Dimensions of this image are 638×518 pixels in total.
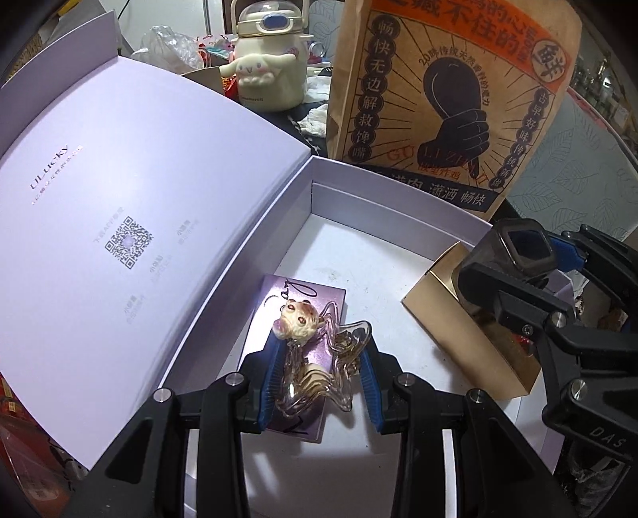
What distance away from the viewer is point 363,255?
175 millimetres

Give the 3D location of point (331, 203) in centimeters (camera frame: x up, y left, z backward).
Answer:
(4.8, -0.9, -17.4)

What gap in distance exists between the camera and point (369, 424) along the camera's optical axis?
12.1 cm

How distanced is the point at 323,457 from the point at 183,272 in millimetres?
125

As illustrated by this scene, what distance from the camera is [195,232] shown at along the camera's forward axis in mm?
100

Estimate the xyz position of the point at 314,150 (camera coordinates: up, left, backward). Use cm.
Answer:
(12.7, 0.4, -23.9)

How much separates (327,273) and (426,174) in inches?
3.93

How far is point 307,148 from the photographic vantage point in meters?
0.14

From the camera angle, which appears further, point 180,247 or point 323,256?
point 323,256

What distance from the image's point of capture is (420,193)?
135 millimetres

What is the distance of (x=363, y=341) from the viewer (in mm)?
106

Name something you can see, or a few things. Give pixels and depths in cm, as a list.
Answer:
- cream cartoon-dog kettle (269, 67): 19.9 cm

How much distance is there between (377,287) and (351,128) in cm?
10.4

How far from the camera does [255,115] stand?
0.432ft

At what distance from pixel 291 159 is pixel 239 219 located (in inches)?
2.08

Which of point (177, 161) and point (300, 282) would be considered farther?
point (300, 282)

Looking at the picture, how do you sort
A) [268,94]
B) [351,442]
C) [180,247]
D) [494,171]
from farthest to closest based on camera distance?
[268,94] > [494,171] > [351,442] > [180,247]

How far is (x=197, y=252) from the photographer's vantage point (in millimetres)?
98
